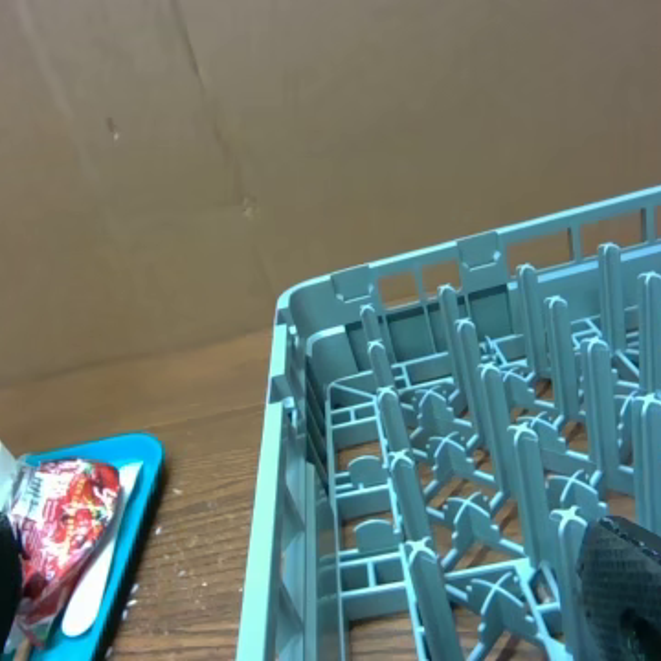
Does the small red snack wrapper at [67, 504] lie on the left-hand or right-hand side of the gripper? Reply in plain English.
To center on the small red snack wrapper at [67, 504], the arm must translate left.
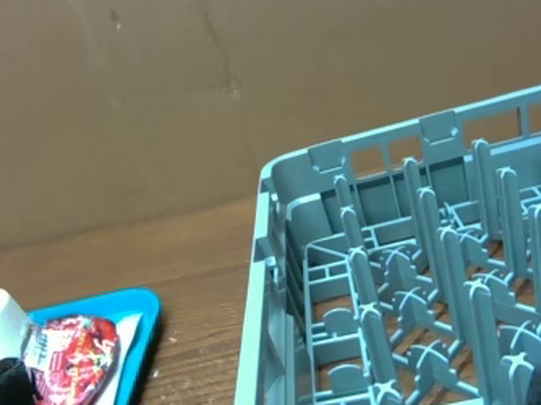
Does the red wrapper at [70, 353] lie on the left-hand or right-hand side of the gripper? Reply in plain English.
To center on the red wrapper at [70, 353], the arm must translate left.
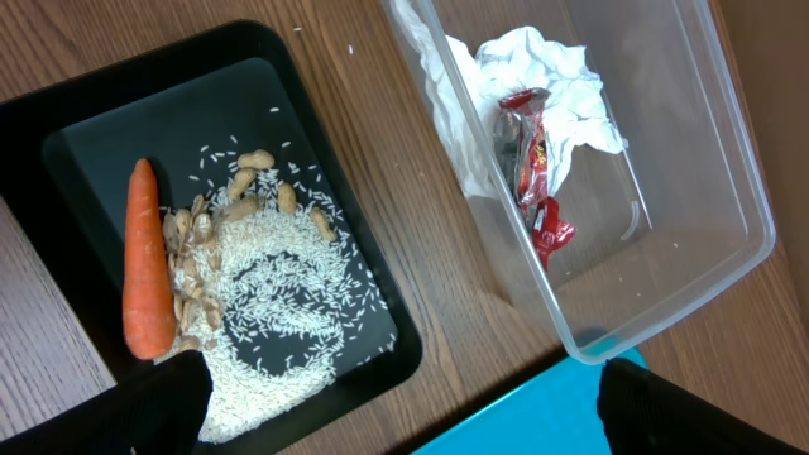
Does the black tray at [68, 210] lie on the left-hand or right-hand side of the gripper? Reply in plain English.
To center on the black tray at [68, 210], the arm must translate left.
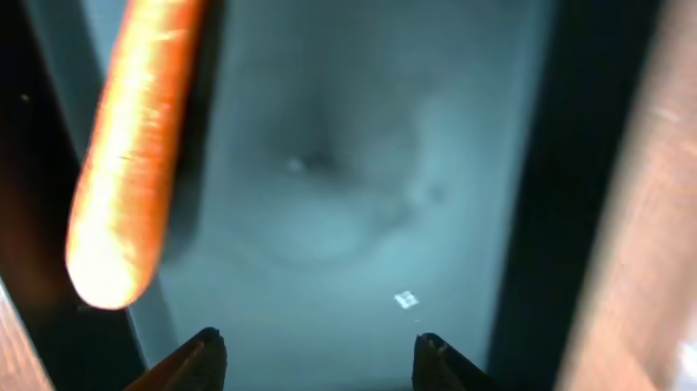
Does the carrot at [122, 199] lie on the left-hand or right-hand side of the gripper? Reply in plain English.
To center on the carrot at [122, 199], the arm must translate left.
